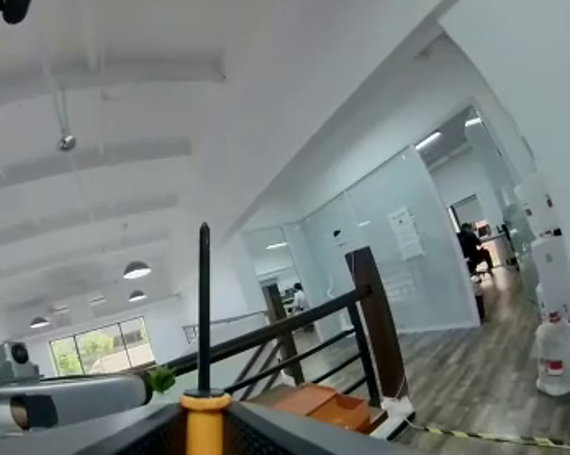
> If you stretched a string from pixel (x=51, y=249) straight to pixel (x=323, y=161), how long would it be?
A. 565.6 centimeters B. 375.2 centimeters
A
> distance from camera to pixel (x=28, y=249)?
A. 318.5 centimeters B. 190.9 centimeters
A
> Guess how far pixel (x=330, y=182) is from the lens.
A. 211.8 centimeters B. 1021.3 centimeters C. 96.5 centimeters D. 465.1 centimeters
D
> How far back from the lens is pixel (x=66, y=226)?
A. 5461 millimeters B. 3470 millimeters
B
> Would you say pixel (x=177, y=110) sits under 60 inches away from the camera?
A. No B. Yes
A
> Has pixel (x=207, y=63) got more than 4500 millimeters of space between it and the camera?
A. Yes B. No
B
